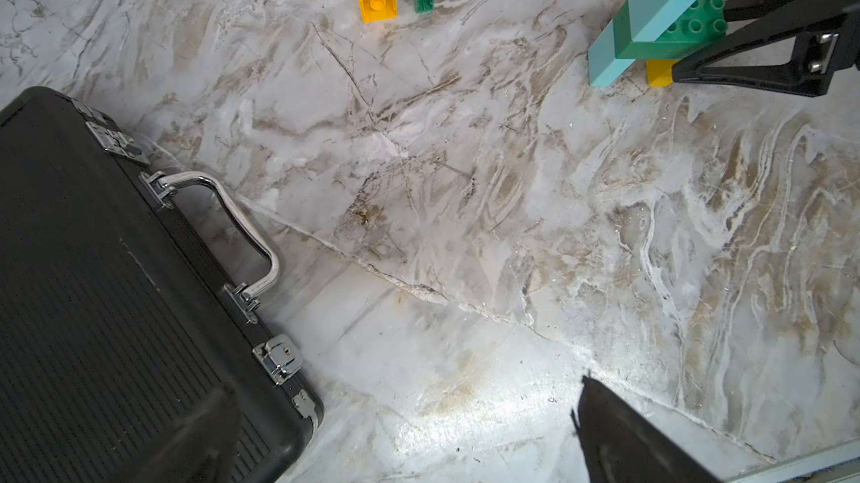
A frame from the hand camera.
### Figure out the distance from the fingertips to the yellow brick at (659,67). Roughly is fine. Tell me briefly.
My estimate: 31cm.

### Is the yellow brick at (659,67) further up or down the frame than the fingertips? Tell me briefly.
In the frame, the yellow brick at (659,67) appears further up.

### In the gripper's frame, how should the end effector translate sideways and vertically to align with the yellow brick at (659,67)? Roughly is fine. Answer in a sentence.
Move the gripper 20cm right and 6cm up.

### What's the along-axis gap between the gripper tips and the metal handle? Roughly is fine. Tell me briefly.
18cm more.

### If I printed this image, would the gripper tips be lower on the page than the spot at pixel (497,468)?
No.

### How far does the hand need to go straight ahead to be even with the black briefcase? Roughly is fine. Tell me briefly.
7cm or so.

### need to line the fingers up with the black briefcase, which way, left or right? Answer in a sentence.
For the black briefcase, it's left.

